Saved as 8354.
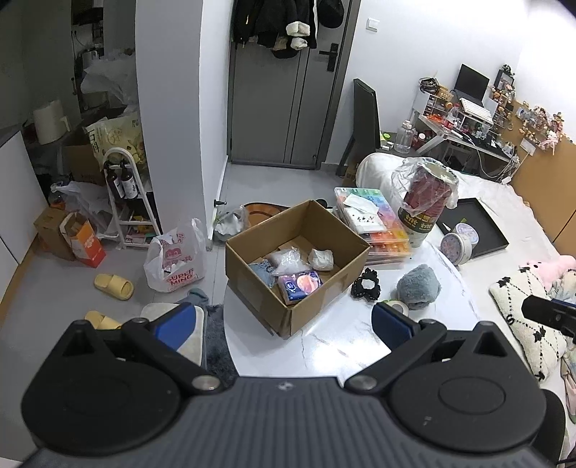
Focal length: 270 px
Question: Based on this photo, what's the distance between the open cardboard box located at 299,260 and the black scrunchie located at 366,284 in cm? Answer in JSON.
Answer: {"answer_cm": 14.1}

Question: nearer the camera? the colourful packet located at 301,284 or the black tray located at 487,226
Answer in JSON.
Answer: {"answer": "colourful packet"}

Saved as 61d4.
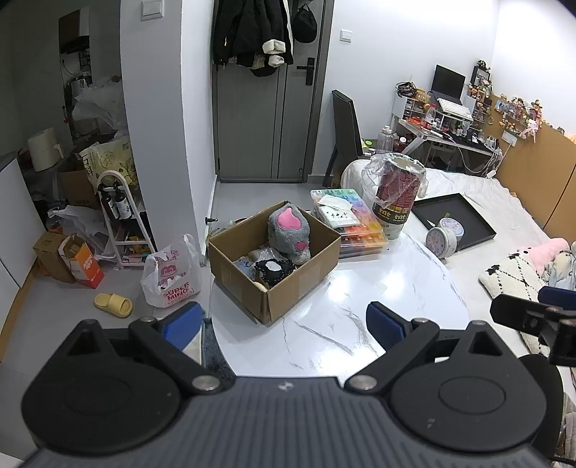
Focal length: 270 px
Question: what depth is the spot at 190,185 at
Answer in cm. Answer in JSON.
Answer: {"answer_cm": 112.4}

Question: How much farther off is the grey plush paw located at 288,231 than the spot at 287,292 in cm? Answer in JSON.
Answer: {"answer_cm": 6.8}

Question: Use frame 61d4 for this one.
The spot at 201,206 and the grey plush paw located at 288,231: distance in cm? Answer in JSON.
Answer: {"answer_cm": 106.0}

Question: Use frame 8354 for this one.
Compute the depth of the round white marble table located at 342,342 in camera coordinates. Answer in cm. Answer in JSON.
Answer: {"answer_cm": 42.5}

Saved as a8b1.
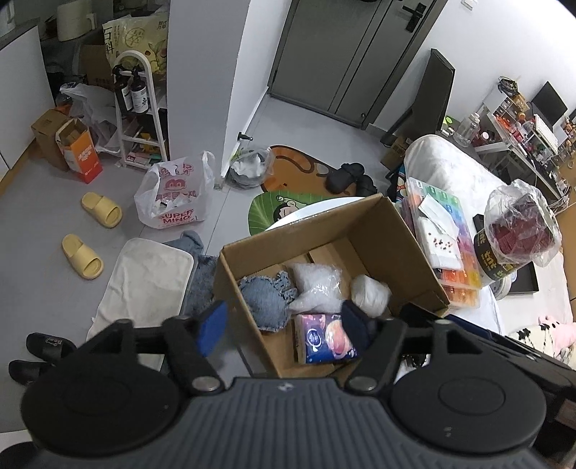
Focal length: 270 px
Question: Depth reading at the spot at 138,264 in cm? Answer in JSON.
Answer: {"answer_cm": 92.8}

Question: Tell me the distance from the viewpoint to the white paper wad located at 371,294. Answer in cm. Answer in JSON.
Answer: {"answer_cm": 29.3}

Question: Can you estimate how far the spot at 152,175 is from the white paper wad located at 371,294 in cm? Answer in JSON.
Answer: {"answer_cm": 77.5}

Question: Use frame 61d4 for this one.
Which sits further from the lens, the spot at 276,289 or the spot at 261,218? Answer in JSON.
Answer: {"answer": "spot at 261,218"}

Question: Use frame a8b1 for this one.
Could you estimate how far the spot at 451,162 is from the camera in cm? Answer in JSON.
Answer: {"answer_cm": 105.7}

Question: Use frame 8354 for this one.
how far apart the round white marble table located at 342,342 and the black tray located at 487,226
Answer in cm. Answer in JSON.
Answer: {"answer_cm": 124.7}

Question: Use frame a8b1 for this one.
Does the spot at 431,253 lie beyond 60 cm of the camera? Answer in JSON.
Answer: {"answer": false}

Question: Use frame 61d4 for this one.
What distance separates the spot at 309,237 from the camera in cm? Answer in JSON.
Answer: {"answer_cm": 56.3}

